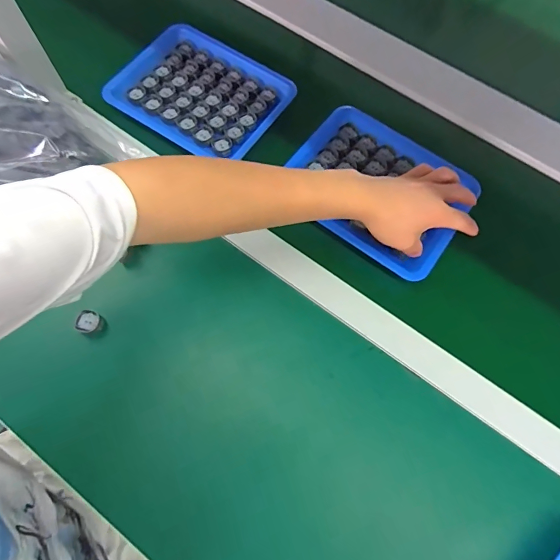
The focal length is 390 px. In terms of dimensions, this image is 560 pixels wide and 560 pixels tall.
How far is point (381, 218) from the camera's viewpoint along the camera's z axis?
391 mm

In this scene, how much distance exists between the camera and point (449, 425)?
0.415 metres

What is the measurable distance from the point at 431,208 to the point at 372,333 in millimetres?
148

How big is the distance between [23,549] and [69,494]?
168 millimetres

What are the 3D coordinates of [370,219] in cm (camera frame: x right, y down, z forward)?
(9.1, -6.1, 39.2)

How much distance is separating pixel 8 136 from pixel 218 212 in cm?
28.4

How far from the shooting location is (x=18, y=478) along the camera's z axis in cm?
33.6

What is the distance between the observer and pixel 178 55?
0.563m

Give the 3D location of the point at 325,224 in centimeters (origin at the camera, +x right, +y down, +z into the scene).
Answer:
(5.5, -6.7, 47.2)

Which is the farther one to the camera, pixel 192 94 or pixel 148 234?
pixel 192 94

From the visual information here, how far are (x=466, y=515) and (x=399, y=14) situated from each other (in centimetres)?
99.3

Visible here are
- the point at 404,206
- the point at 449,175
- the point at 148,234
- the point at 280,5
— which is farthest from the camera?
the point at 280,5

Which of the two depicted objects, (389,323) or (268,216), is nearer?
(268,216)

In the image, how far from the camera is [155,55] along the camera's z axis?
552mm

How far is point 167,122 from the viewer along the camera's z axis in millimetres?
527

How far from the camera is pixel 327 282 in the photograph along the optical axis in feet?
1.514

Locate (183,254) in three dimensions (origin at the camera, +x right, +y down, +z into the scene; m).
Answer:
(-0.114, -0.031, 0.459)

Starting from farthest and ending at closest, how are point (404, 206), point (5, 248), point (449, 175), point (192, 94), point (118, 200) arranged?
point (192, 94), point (449, 175), point (404, 206), point (118, 200), point (5, 248)

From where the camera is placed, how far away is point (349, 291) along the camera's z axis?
1.503 feet

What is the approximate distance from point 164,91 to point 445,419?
0.545m

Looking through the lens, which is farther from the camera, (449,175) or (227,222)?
(449,175)

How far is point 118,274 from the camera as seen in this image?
448 millimetres

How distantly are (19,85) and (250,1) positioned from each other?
0.392m
